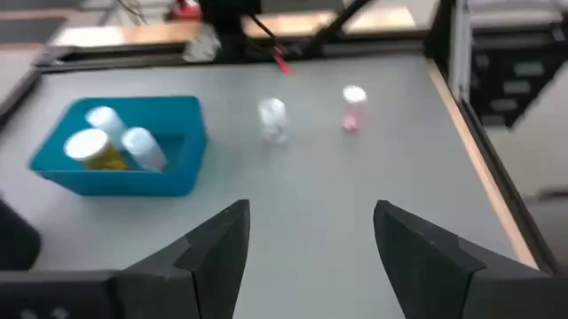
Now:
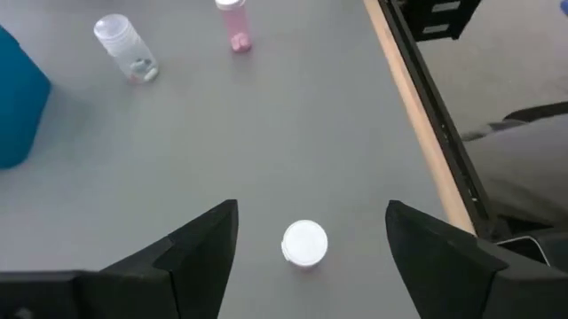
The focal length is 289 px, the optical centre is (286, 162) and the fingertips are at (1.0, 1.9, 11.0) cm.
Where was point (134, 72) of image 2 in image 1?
[270, 135]
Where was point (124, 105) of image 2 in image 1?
[262, 160]
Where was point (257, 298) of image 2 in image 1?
out of view
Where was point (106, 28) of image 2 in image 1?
[267, 108]
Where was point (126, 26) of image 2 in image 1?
[280, 107]
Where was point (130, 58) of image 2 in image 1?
[274, 126]
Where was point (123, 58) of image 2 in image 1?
[271, 127]
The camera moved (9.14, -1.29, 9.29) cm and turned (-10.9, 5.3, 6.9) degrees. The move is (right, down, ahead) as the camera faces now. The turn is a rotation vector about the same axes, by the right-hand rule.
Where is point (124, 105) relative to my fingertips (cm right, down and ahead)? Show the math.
Match in image 1: (262, 160)
Lens distortion: small
With the camera's turn undone = (262, 160) rotated by (10.9, -5.3, -6.9) degrees = (231, 109)
Parallax in x = 231 - 124 = 107 px
Pixels from centre = 231 - 286 = -55 px
Depth = (focal length * move right - pixels from centre * move ahead) / parallax = (289 * 9.14 - (-55) * 9.29) / 107 = (2641.46 - (-510.95)) / 107 = 3152.41 / 107 = 29.5 cm
Right of the camera ≈ -16.8 cm
Down from the camera ≈ -5.8 cm
From the fingertips = (right, down, depth) - fingertips = (-16.8, -5.8, 29.5) - (1.0, 1.9, 11.0) = (-17.8, -7.7, 18.5) cm
Between the fingers? no
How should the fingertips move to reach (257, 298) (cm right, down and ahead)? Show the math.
Match in image 1: out of view, so can't triangulate
Depth by eye ≈ 21.2 cm
Right of the camera = (x - centre x) * depth / focal length = (257 - 286) * 21.2 / 289 = -2.1 cm
Down from the camera = (y - centre y) * depth / focal length = (298 - 162) * 21.2 / 289 = 10.0 cm
From the fingertips = (right, down, depth) - fingertips = (-2.1, 10.0, 21.2) - (1.0, 1.9, 11.0) = (-3.1, 8.1, 10.2) cm
Between the fingers? no
